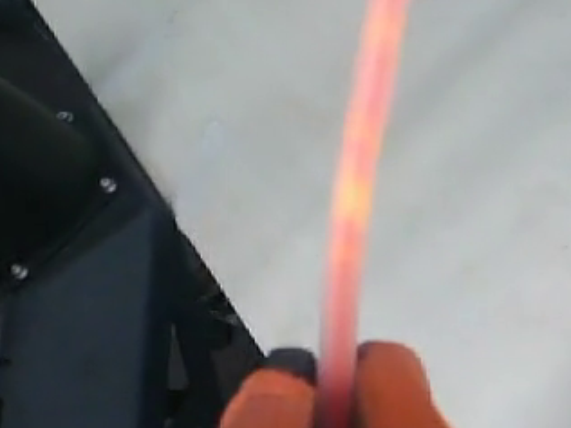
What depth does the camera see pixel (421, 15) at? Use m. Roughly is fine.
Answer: That's 0.48 m.
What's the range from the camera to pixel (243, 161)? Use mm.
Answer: Around 506 mm.
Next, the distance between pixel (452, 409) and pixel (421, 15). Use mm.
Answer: About 218 mm, straight-line.
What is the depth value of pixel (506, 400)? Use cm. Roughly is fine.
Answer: The depth is 36 cm.
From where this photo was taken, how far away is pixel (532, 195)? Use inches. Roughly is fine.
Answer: 16 in.
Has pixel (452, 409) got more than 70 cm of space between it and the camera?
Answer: no
